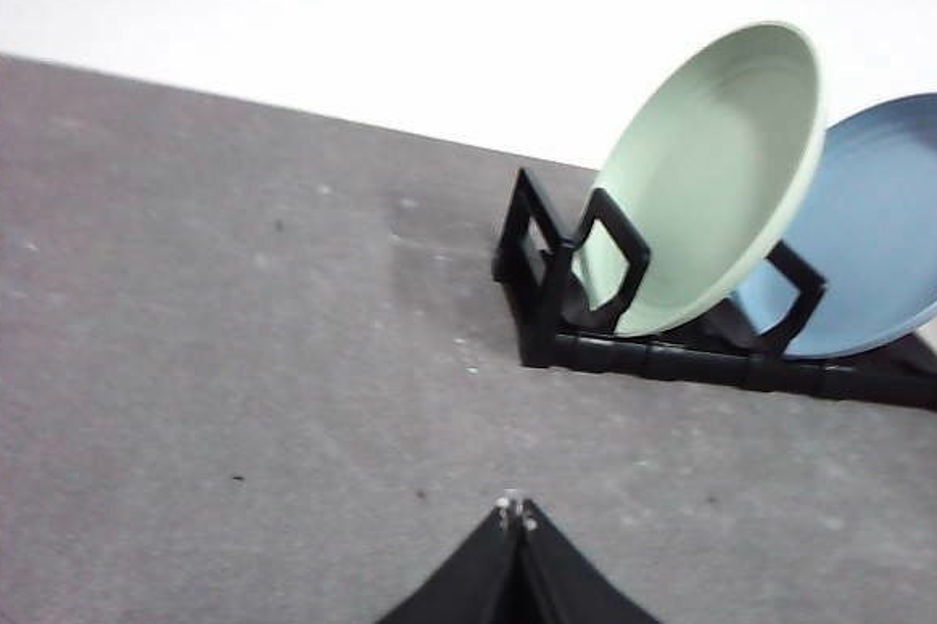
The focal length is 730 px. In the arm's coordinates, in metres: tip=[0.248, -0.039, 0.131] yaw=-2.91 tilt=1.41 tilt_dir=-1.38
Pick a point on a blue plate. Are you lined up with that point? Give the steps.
Blue plate: at (891, 216)
Where the gripper would land if lowered straight down: below the picture
Gap right in the picture ~ 0.254 m
Gap up in the picture ~ 0.370 m
Picture right, in the arm's axes = (cos(yaw), sin(yaw)) = (cos(-2.91), sin(-2.91)) = (-0.973, -0.230)
Picture up, in the arm's axes = (-sin(yaw), cos(yaw)) = (0.230, -0.973)
Move = gap right * picture right + gap up * picture up = 0.254 * (-0.973, -0.230) + 0.370 * (0.230, -0.973) = (-0.162, -0.418) m
Goal = tip + move = (0.248, -0.039) + (-0.162, -0.418) = (0.086, -0.457) m
Distance to move = sqrt((-0.162)**2 + (-0.418)**2) = 0.448 m
Lined up (within 0.02 m)? 0.448 >= 0.02, so no
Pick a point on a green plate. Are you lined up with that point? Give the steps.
Green plate: at (709, 174)
Where the gripper would land if lowered straight down: below the picture
Gap right in the picture ~ 0.126 m
Gap up in the picture ~ 0.364 m
Picture right, in the arm's axes = (cos(yaw), sin(yaw)) = (cos(-2.91), sin(-2.91)) = (-0.973, -0.230)
Picture up, in the arm's axes = (-sin(yaw), cos(yaw)) = (0.230, -0.973)
Move = gap right * picture right + gap up * picture up = 0.126 * (-0.973, -0.230) + 0.364 * (0.230, -0.973) = (-0.039, -0.383) m
Goal = tip + move = (0.248, -0.039) + (-0.039, -0.383) = (0.209, -0.422) m
Distance to move = sqrt((-0.039)**2 + (-0.383)**2) = 0.385 m
Lined up (within 0.02 m)? 0.385 >= 0.02, so no
